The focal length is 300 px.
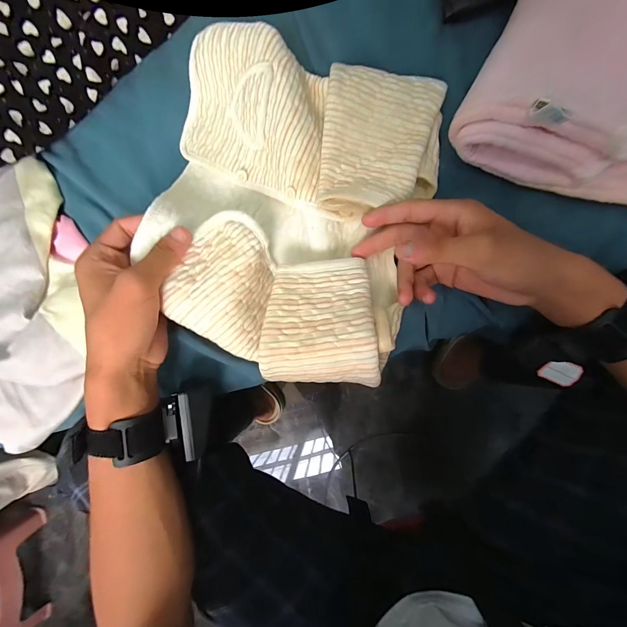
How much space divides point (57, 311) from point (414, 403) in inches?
28.88

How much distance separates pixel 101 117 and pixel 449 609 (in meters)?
0.653

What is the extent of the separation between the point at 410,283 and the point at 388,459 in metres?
0.648

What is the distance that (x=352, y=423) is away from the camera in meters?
0.777

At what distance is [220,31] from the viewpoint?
276 mm

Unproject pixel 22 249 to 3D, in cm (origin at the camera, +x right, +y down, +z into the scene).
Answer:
(-30.3, -6.7, 31.3)

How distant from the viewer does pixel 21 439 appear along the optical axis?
31.8 cm

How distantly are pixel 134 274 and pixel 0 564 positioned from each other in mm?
1107

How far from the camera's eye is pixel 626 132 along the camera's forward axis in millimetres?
218

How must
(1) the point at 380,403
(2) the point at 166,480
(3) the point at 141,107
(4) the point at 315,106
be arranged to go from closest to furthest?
(2) the point at 166,480, (4) the point at 315,106, (3) the point at 141,107, (1) the point at 380,403

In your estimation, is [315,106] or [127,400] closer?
[127,400]

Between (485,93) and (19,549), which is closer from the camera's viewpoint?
(485,93)

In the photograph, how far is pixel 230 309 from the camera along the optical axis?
24.8 centimetres

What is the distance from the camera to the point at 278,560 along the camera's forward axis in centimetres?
32.7

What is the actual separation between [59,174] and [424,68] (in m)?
0.413

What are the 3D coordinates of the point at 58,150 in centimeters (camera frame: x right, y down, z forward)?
(-29.0, -18.5, 34.2)

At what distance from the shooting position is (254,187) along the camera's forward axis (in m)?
0.304

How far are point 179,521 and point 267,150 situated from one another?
0.352 m

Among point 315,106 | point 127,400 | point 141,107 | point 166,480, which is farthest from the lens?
point 141,107

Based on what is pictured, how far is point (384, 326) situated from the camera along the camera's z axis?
0.783 ft

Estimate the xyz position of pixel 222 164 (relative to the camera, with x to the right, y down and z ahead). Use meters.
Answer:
(-0.094, -0.155, 0.311)

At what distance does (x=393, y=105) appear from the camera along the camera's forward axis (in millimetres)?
270

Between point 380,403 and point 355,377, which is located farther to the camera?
point 380,403
